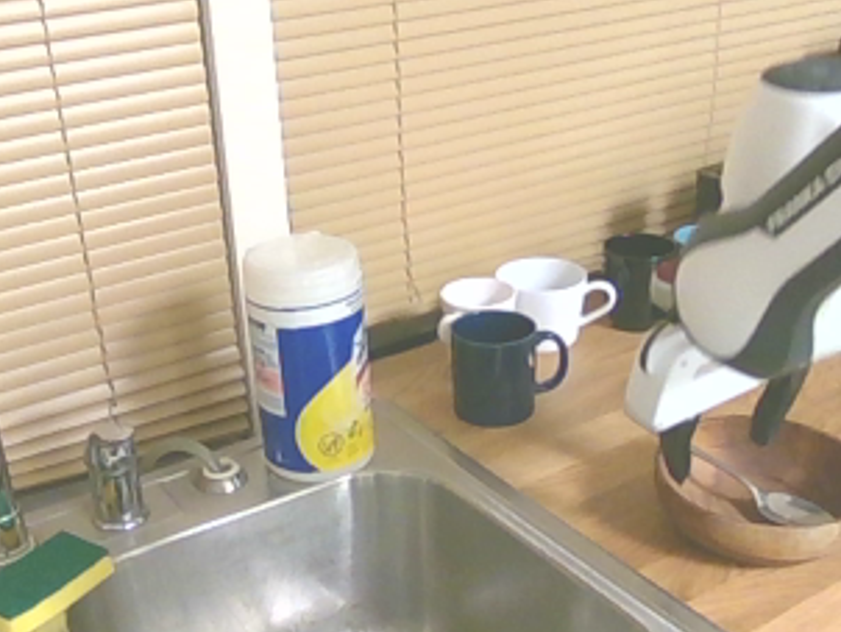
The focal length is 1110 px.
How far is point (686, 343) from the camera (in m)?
0.75
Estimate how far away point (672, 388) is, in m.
0.76
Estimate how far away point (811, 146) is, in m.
0.65
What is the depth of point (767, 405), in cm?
88.1
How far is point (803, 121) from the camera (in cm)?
65.0
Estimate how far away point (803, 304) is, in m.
0.57
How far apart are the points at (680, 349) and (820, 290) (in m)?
0.20
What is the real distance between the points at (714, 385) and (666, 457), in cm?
10.3
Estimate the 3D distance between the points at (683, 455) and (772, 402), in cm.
9.5
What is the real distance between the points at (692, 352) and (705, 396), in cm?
5.7
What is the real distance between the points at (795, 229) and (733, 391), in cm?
26.9
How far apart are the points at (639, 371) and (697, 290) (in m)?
0.16
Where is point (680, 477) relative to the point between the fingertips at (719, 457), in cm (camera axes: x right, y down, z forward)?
-4.1, 1.2, -3.0
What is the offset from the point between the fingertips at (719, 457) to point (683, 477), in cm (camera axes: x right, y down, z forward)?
-4.0, 1.1, -3.3
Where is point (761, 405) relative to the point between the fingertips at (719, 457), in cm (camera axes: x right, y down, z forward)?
3.1, -4.3, -0.7
